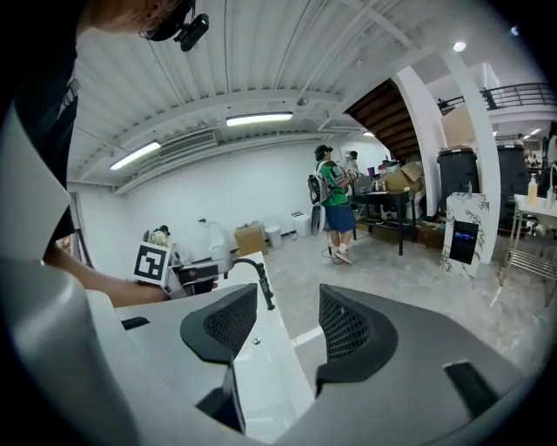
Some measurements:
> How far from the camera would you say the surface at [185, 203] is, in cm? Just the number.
279.6
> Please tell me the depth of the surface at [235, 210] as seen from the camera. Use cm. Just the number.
320.7
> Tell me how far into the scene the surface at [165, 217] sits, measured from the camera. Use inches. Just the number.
104.8
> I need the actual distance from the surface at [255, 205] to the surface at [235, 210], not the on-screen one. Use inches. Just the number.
20.9
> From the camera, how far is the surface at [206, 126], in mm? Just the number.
2025
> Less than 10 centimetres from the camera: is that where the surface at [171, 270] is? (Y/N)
N
